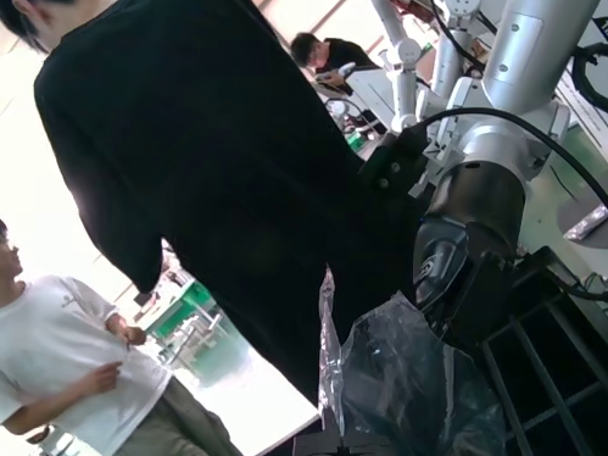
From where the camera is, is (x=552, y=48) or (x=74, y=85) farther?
(x=74, y=85)

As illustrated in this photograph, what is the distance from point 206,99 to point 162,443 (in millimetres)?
1414

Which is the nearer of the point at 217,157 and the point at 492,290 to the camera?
the point at 492,290

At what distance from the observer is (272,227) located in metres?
0.782

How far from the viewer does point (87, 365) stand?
5.468ft

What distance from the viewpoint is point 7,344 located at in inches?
61.78

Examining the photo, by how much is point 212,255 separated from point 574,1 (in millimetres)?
601

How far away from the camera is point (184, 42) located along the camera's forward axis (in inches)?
29.77

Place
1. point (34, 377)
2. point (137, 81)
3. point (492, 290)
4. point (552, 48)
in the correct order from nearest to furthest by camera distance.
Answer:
1. point (492, 290)
2. point (552, 48)
3. point (137, 81)
4. point (34, 377)

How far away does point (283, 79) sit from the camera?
0.798 m

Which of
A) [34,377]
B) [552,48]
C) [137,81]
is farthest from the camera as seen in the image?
[34,377]

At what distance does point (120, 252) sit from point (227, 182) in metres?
0.248

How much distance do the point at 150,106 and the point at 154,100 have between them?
0.037ft

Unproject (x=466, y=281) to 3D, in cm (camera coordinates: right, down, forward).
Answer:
(10.5, 3.5, 30.9)

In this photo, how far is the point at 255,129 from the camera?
770 mm

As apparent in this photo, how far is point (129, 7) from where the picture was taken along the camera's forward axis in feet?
2.501

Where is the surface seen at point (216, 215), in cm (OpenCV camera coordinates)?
(-14.2, -2.0, 78.1)

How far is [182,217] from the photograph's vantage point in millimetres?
782

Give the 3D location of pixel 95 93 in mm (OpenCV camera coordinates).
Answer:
(-331, -213, 766)

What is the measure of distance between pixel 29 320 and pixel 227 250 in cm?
120.6

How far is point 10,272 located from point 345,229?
136.3 centimetres

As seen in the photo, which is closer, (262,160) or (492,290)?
(492,290)

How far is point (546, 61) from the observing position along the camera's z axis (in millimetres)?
390
